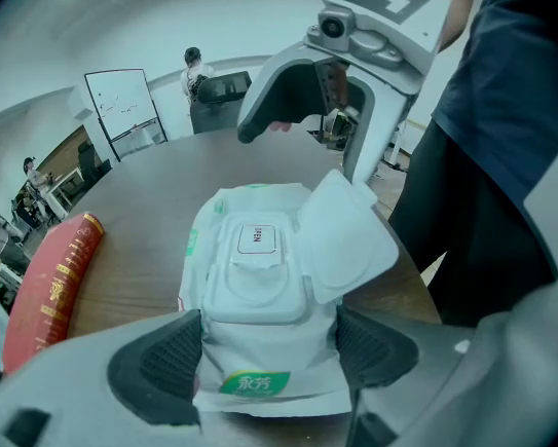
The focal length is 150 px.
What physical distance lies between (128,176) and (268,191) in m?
0.489

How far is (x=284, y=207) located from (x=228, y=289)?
0.321 feet

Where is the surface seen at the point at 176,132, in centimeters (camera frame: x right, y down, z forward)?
(-194.1, -181.7, 243.3)

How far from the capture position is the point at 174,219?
0.200m

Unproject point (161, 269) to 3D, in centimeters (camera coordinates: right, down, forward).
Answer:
(-13.1, 5.1, 14.2)

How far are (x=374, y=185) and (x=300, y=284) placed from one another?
230.8cm

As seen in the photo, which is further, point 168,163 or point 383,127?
point 168,163

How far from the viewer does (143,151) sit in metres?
0.538

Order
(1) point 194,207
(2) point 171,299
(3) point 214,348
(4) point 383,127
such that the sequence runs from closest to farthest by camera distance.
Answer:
(3) point 214,348 → (4) point 383,127 → (2) point 171,299 → (1) point 194,207

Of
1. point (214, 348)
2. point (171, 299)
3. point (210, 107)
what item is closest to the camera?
point (214, 348)

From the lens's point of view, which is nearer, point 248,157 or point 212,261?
point 212,261

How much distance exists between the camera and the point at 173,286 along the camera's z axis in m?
0.130

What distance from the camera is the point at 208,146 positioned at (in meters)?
0.431

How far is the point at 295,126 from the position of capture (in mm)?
562

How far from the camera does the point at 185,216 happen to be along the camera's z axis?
20.3 cm

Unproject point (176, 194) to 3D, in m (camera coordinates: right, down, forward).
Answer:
(-0.184, -0.055, 0.246)

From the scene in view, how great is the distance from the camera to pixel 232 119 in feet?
2.855

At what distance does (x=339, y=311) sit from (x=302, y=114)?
0.644 feet

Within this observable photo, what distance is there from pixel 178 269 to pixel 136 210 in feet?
0.625

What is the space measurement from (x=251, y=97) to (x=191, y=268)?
0.163 m

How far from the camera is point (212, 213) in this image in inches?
5.78

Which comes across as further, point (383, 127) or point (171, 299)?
point (171, 299)

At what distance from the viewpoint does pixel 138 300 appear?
11.4 cm
